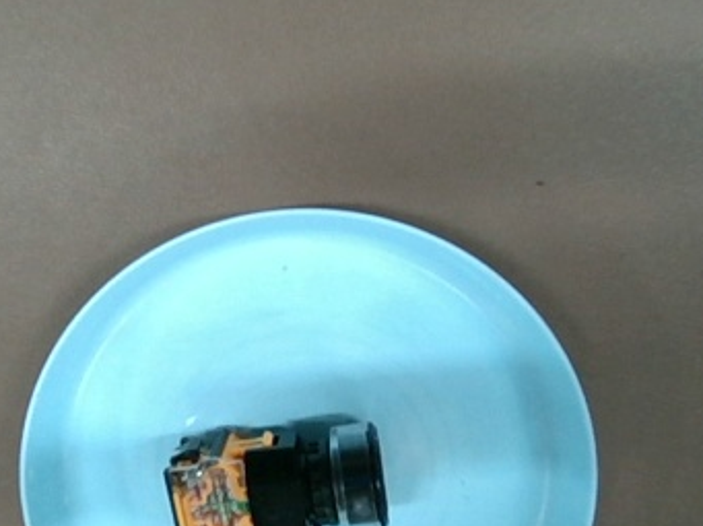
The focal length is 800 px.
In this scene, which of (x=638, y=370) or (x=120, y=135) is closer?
(x=120, y=135)

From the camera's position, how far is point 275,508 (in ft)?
0.78

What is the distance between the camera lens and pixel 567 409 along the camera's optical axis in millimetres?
257

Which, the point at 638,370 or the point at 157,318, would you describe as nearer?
the point at 157,318

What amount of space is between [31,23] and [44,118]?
2.8 centimetres

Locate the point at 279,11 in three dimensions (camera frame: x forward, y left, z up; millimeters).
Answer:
(248, 22, 75)

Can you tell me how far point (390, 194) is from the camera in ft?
0.85

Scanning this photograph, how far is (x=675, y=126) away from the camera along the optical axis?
26.1 centimetres

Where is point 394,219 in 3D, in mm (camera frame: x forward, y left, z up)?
(260, -13, 13)

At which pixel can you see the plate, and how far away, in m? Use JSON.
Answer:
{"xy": [293, 310], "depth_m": 0.256}

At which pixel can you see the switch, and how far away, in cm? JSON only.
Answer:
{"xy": [273, 498], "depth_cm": 23.6}

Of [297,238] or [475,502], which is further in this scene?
[475,502]

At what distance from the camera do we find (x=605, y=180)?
0.26 meters

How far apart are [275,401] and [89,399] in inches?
2.41

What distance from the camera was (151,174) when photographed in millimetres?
252

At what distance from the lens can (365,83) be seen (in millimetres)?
253

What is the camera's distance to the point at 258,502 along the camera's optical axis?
236 millimetres

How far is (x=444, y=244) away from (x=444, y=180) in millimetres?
28

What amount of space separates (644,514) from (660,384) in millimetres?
48
